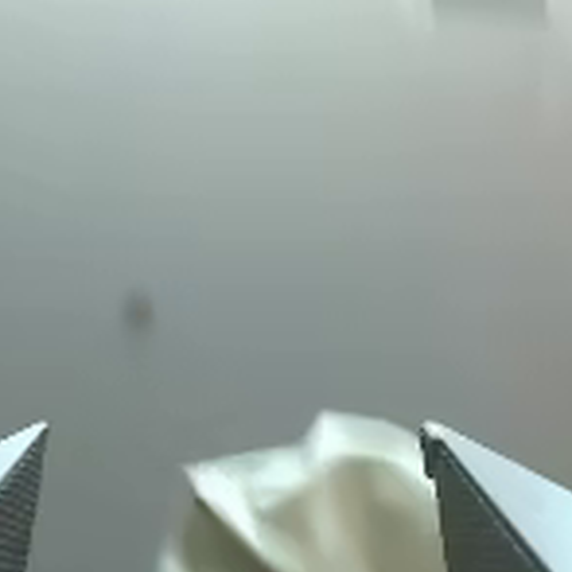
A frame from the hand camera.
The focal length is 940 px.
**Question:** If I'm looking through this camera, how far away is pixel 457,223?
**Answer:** The camera is 51.0 cm from pixel 457,223.

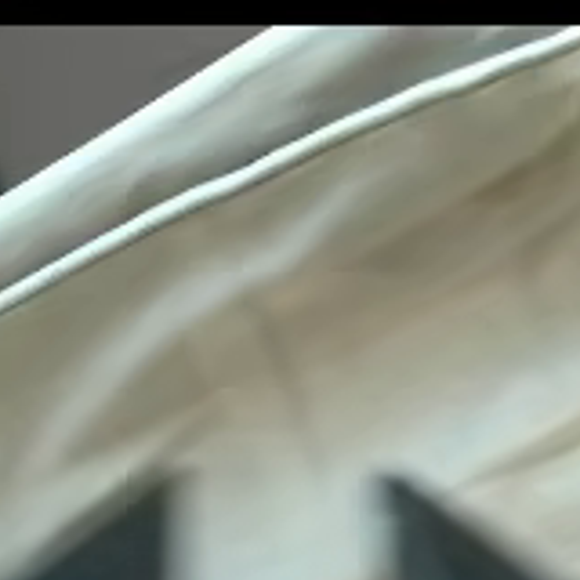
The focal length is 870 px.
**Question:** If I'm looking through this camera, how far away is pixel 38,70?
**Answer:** The camera is 20.7 cm from pixel 38,70.

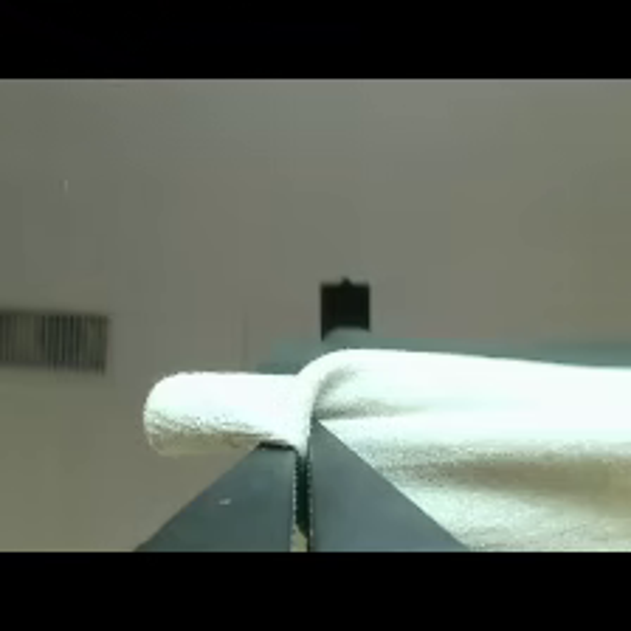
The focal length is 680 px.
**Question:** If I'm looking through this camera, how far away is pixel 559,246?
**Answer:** The camera is 28.2 cm from pixel 559,246.

